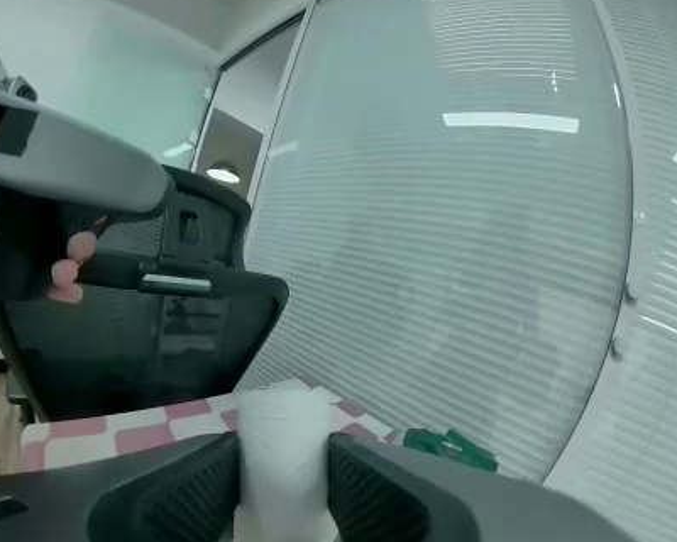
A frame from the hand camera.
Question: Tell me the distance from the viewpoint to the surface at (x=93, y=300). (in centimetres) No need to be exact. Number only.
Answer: 24

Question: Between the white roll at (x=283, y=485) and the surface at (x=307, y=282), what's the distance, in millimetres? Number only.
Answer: 686

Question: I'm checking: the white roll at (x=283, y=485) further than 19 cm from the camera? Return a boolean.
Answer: false

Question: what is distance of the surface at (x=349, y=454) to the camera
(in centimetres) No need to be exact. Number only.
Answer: 8

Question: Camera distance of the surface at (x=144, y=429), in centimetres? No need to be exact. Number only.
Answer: 26

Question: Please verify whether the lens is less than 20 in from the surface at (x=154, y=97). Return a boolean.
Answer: false

